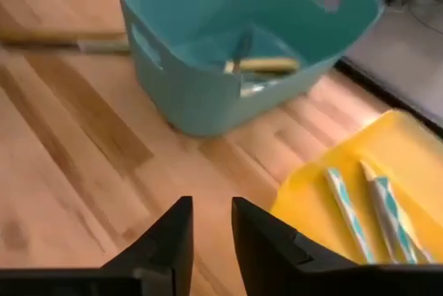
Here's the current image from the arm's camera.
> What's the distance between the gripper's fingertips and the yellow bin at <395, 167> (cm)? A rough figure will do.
about 34 cm
